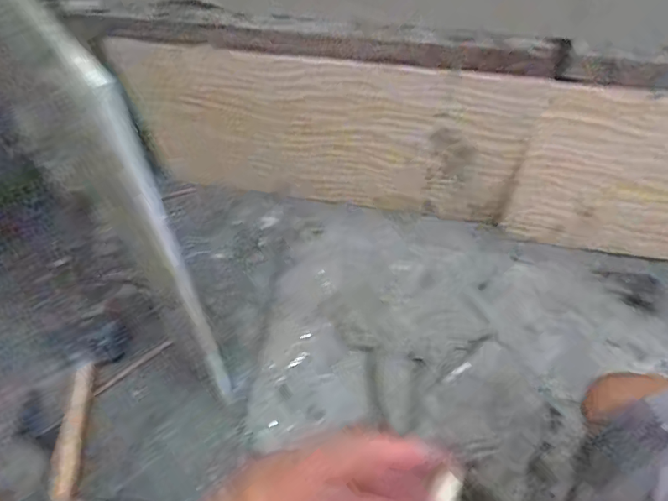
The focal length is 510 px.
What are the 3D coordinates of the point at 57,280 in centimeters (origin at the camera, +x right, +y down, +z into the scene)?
(-48.8, 5.3, 90.1)

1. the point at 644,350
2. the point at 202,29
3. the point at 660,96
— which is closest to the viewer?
the point at 660,96

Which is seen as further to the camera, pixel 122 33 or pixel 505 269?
pixel 505 269

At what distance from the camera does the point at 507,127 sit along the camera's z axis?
722 millimetres

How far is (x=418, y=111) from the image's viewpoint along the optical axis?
732 mm

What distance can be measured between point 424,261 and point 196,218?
1.385 ft

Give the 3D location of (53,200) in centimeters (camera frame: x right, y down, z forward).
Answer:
(-49.1, -8.7, 89.3)

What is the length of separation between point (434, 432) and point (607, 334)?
0.336 metres

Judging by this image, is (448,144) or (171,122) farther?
(171,122)

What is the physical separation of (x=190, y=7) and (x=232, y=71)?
3.96 inches

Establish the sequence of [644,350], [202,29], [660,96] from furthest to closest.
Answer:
[644,350] > [202,29] > [660,96]

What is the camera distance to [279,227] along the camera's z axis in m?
0.922

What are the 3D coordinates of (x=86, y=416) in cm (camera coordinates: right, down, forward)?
(-36.7, 24.7, 75.9)

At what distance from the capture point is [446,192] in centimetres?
84.3

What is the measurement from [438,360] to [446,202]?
27.0 centimetres

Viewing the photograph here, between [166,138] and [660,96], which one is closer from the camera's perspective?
[660,96]

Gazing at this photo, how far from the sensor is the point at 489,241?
2.819 ft

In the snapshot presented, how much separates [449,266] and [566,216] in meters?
0.203

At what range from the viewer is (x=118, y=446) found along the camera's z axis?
75.5 cm

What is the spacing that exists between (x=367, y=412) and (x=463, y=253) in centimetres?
30.6

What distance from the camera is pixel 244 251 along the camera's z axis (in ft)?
2.999

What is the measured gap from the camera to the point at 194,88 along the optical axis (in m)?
0.799

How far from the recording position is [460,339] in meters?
0.744
